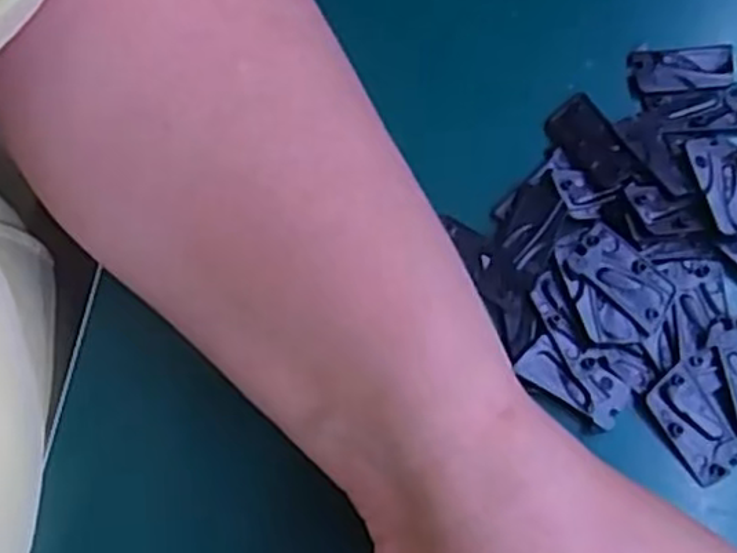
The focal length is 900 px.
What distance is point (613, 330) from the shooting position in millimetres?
276

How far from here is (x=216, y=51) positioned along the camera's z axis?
0.751 feet

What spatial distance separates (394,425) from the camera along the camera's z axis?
20.6cm

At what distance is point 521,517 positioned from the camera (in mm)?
190

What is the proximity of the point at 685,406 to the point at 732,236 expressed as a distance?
2.16 inches

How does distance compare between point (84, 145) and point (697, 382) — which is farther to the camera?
point (697, 382)

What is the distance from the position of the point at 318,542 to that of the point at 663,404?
112 millimetres

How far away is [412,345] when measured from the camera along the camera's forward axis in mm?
206

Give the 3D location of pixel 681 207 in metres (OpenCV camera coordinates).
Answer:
(0.097, -0.022, 0.282)

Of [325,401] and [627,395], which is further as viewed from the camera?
[627,395]

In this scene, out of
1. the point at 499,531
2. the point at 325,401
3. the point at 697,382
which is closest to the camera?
the point at 499,531

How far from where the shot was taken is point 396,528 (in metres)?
0.21

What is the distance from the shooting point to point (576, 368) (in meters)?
0.27

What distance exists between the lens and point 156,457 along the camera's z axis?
282 mm

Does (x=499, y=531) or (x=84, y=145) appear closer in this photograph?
(x=499, y=531)

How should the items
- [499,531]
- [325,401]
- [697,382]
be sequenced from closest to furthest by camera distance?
[499,531] → [325,401] → [697,382]

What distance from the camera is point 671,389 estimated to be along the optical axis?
0.27 meters

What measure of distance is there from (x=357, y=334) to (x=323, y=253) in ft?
0.07

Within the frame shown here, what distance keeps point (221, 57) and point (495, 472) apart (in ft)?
0.40

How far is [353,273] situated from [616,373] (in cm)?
10.6

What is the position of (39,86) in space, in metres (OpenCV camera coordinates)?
(-0.089, -0.051, 0.238)

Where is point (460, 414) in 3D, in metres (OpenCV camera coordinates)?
(0.020, 0.030, 0.200)

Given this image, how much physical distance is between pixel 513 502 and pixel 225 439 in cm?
12.2
